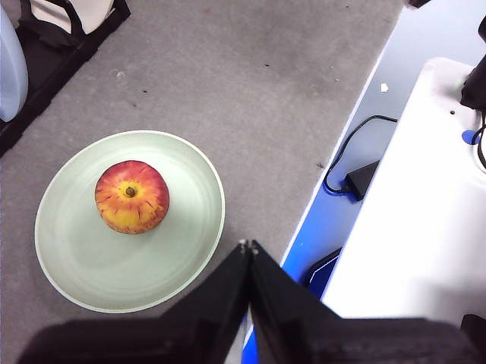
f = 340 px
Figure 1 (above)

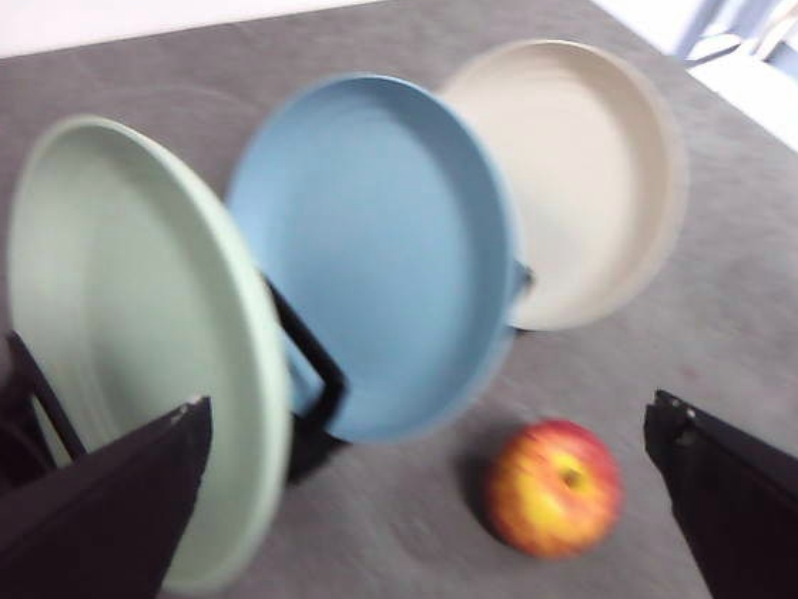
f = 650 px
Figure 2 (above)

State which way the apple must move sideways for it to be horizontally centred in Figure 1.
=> right
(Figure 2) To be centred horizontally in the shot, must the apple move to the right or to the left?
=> left
